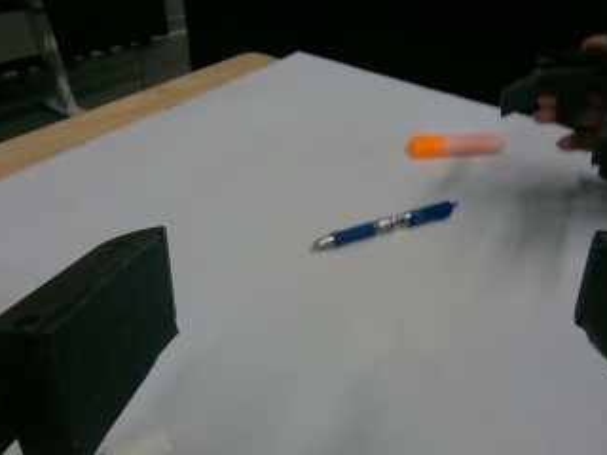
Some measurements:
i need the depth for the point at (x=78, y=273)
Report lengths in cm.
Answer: 7.1 cm
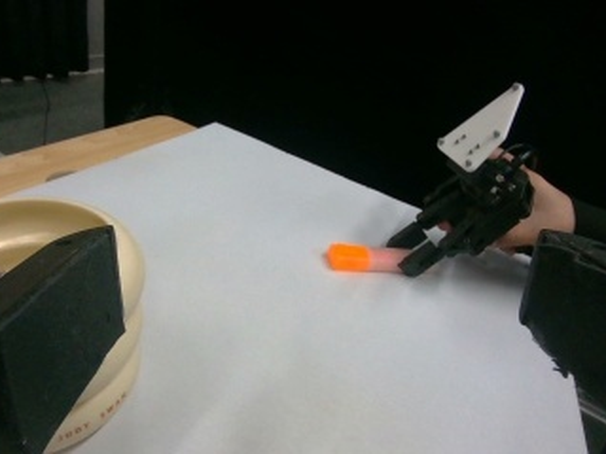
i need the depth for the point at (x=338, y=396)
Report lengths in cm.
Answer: 27.8 cm
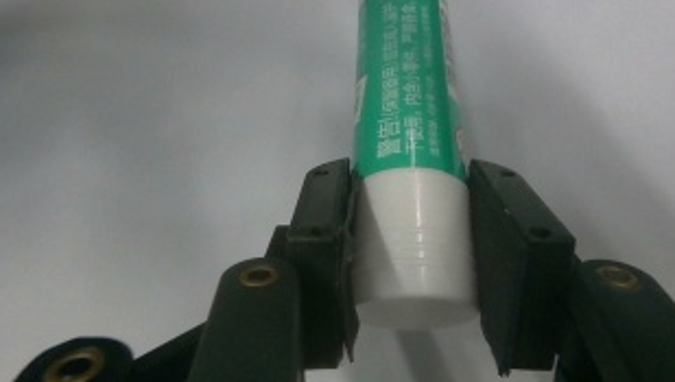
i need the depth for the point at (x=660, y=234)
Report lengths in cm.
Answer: 13.8 cm
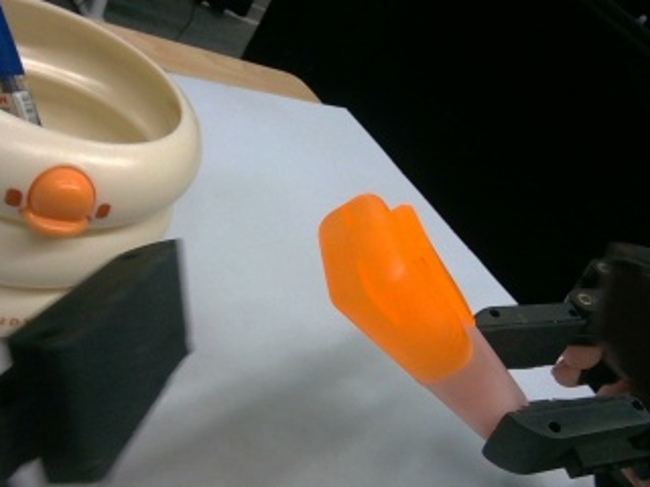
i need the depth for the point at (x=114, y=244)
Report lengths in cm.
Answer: 16.6 cm
